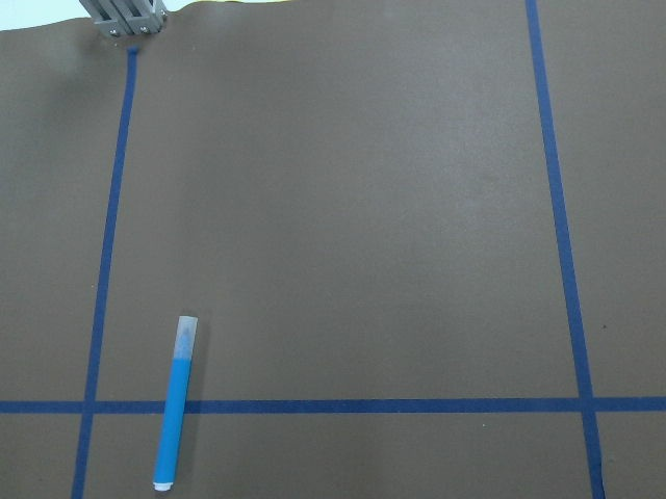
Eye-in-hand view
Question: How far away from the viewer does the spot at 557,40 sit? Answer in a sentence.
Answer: I'd say 45 cm.

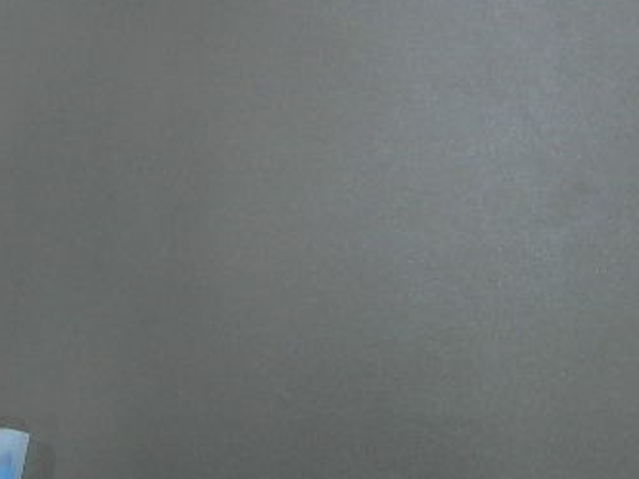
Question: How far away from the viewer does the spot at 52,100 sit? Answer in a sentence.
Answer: I'd say 46 cm.

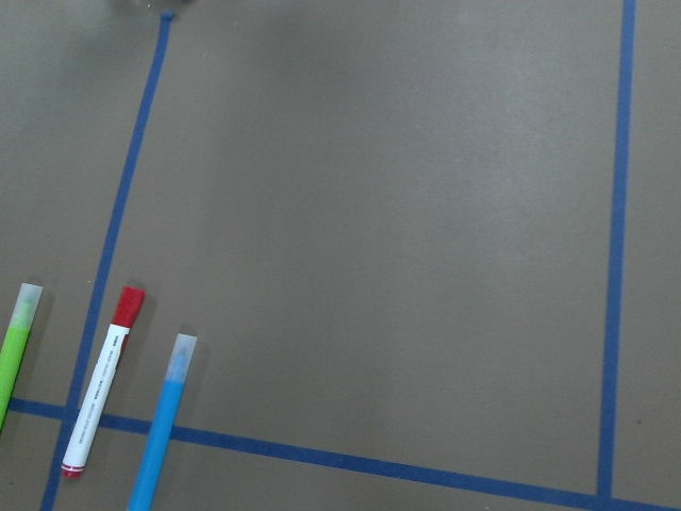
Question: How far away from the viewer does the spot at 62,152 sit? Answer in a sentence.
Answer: I'd say 43 cm.

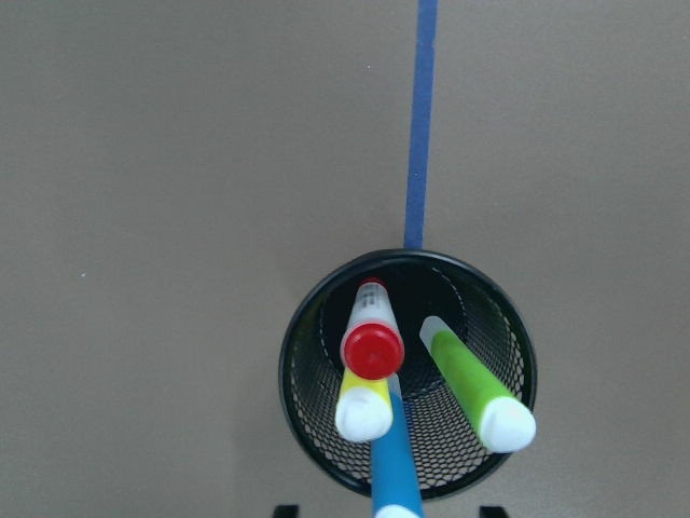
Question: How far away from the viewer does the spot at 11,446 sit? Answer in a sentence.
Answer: I'd say 28 cm.

